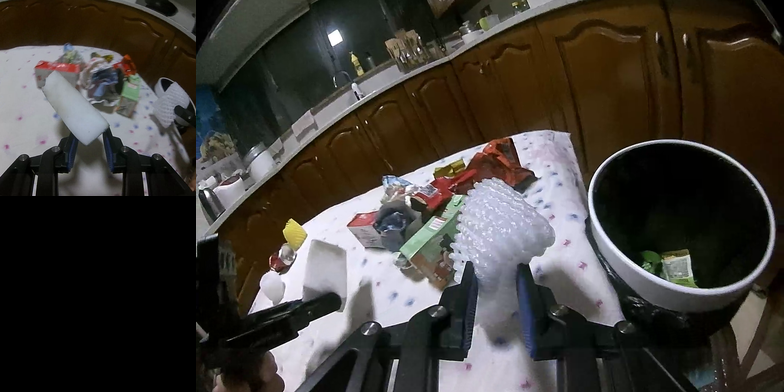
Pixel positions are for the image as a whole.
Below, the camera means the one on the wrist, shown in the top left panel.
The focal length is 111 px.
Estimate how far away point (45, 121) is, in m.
0.16
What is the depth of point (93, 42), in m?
0.85
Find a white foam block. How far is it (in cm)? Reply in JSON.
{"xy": [73, 106], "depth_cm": 9.5}
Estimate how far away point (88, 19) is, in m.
0.75
